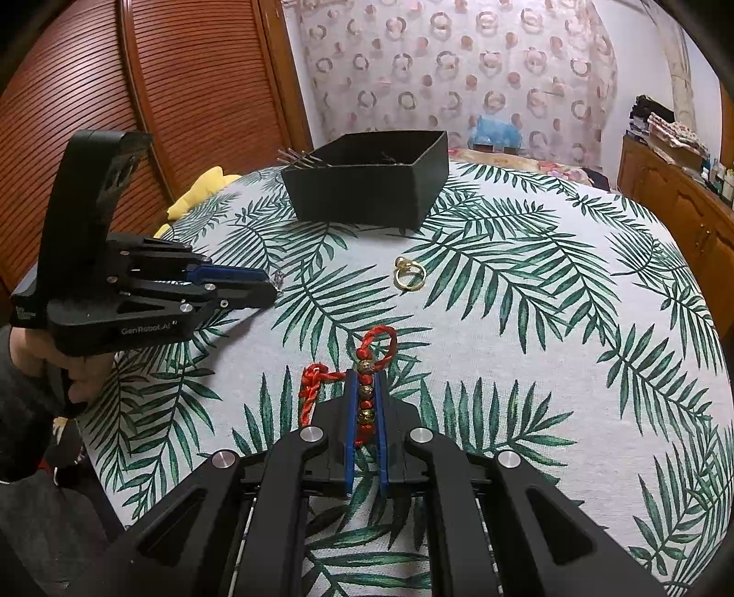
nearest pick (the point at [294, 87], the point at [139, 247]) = the point at [139, 247]
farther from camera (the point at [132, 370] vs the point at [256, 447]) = the point at [132, 370]
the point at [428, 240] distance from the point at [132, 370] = 265 mm
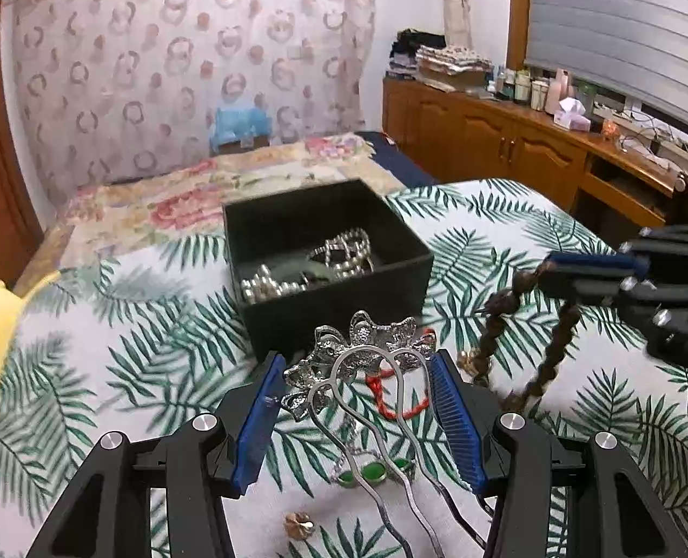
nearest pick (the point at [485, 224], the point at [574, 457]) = the point at [574, 457]
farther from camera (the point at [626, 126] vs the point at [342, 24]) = the point at [342, 24]
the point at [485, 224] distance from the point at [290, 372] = 307 mm
